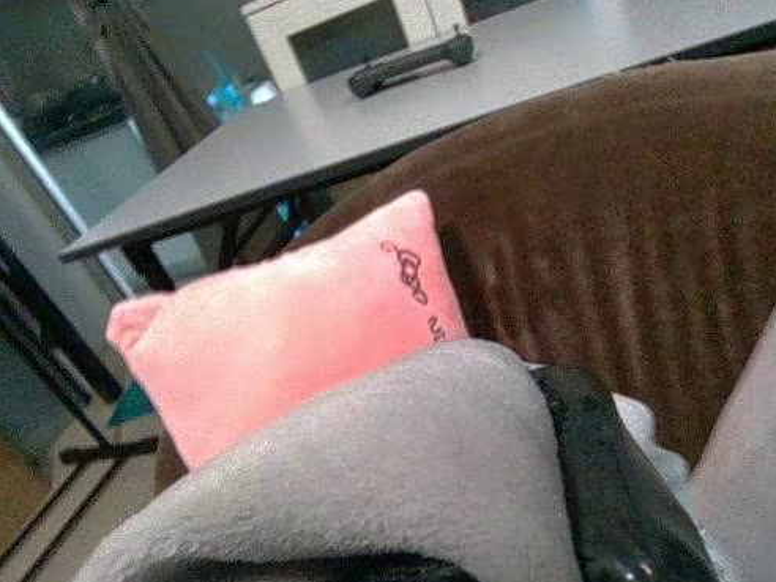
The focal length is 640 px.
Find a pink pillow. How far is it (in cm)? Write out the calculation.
Position in the image: (226, 352)
Edges: (146, 390), (447, 275)
Span in pixels = sqrt((447 - 146)^2 + (390 - 275)^2) = 322 px
Real span: about 25.3 cm
Distance = focal length * real span / span in pixels = 640 * 25.3 / 322 = 50.3 cm
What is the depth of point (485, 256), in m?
0.60
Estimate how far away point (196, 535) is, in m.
0.06
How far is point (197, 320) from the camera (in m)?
0.49
